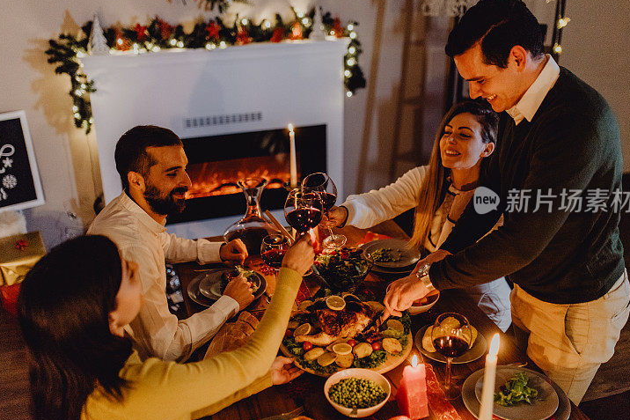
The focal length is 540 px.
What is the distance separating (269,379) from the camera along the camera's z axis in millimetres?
1390

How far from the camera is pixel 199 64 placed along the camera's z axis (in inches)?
138

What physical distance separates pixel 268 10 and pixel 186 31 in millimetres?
580

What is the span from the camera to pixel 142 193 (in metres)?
1.82

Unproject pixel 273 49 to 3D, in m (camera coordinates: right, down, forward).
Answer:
(-0.28, -1.07, 3.59)

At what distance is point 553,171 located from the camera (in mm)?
1408

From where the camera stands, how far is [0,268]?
3.29 m

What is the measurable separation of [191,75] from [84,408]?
269 centimetres

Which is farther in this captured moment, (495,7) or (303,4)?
(303,4)

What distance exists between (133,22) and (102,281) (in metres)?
2.81

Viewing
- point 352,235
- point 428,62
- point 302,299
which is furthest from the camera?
point 428,62

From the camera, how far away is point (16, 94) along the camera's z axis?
11.4 feet

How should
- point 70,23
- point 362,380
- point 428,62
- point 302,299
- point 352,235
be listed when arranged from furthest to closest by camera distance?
point 428,62 > point 70,23 > point 352,235 > point 302,299 > point 362,380

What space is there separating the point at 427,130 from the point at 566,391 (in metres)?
3.00

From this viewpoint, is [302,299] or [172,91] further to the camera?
[172,91]

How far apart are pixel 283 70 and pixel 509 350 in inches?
105

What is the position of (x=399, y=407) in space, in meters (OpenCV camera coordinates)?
(0.20, 0.47, 1.31)

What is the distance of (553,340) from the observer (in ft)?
5.39

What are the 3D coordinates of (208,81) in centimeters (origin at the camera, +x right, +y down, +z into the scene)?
(-70, -85, 356)

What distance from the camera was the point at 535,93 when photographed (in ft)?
5.00

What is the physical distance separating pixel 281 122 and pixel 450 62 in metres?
1.45

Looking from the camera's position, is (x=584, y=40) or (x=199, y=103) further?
(x=584, y=40)

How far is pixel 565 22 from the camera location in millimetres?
3419
